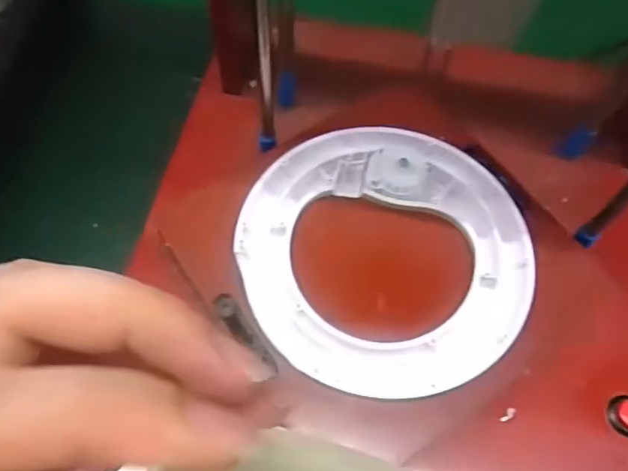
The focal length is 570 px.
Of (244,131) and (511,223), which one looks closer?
(511,223)

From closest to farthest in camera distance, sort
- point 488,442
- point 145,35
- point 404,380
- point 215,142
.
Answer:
point 404,380, point 488,442, point 215,142, point 145,35

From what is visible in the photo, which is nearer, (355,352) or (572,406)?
(355,352)

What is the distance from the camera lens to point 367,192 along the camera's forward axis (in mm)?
278

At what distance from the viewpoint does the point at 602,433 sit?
0.26 meters

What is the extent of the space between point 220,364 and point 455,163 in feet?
0.65

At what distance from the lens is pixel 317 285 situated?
256 millimetres

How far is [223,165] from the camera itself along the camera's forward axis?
0.31m

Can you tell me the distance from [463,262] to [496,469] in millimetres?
93

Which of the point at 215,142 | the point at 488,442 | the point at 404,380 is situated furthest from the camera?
the point at 215,142

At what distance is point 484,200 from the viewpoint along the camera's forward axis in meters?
0.28

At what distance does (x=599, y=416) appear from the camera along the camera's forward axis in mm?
266

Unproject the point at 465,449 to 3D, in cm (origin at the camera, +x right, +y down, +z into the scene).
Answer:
(6.8, 9.7, 25.9)

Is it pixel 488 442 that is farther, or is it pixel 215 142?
pixel 215 142

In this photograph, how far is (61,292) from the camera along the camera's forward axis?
0.395ft

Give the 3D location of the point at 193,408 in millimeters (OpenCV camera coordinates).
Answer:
(-22, 32, 102)

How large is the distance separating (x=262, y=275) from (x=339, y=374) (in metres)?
0.06

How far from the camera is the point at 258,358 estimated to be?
12.1 cm

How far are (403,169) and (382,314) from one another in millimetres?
70

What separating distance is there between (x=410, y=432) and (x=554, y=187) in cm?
17.2

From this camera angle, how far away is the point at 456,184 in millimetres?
280

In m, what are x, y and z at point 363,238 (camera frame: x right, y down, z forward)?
(0.024, 0.001, 0.271)

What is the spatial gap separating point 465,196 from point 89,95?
0.986 feet
